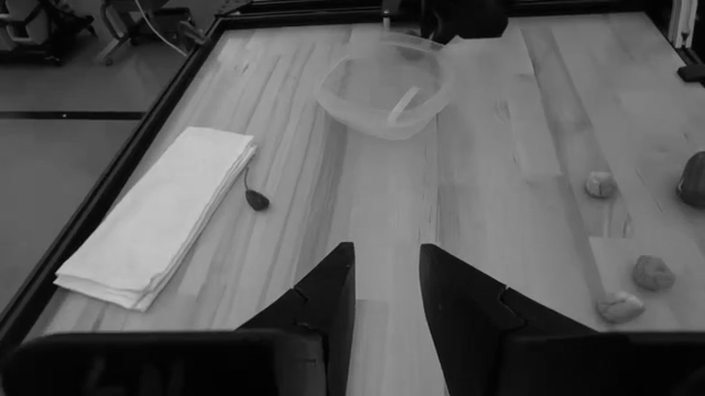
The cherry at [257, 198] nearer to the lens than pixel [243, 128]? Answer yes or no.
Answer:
Yes
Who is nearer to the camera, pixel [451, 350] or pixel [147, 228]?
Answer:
Pixel [451, 350]
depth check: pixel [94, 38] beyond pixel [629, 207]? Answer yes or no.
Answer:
Yes
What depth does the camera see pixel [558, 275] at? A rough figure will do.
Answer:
318 mm
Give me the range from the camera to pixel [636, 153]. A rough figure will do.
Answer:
394 mm
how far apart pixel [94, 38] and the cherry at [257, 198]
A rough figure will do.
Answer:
3022 mm
